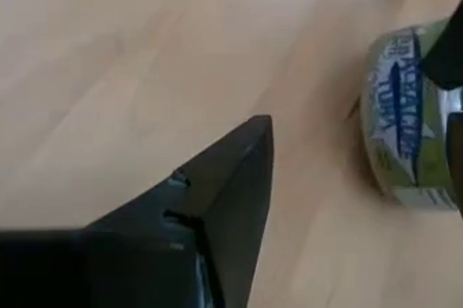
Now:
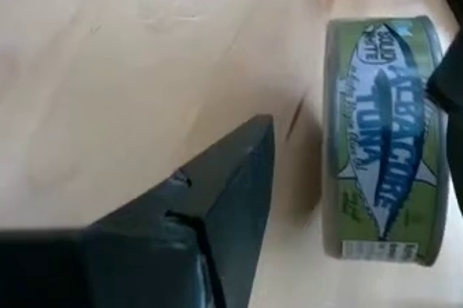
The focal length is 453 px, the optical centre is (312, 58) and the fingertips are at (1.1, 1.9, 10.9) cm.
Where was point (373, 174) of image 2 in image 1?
[393, 135]
